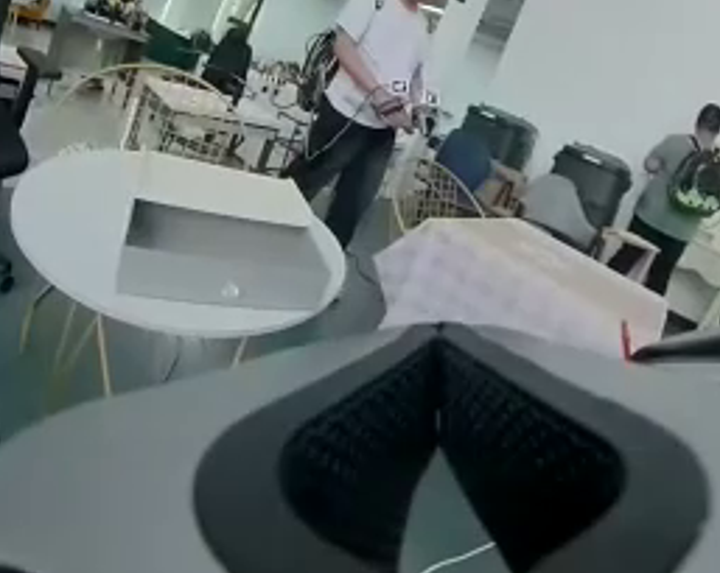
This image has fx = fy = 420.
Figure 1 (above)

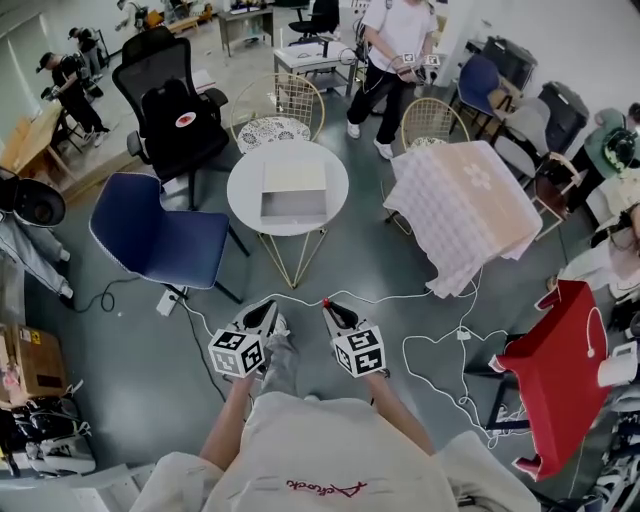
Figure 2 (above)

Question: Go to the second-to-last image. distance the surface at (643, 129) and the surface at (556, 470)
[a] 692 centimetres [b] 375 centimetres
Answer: [b] 375 centimetres

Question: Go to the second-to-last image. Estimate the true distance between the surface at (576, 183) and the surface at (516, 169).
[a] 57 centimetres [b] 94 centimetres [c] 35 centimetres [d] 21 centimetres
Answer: [a] 57 centimetres

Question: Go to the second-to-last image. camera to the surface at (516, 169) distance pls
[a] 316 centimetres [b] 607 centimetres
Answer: [a] 316 centimetres

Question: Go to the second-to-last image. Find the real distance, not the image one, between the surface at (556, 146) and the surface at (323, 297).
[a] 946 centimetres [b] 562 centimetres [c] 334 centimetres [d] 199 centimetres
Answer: [c] 334 centimetres

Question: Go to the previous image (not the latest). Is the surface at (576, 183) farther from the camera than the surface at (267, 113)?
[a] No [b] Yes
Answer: [b] Yes

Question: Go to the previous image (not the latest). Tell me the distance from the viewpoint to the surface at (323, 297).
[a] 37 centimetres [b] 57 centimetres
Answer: [b] 57 centimetres

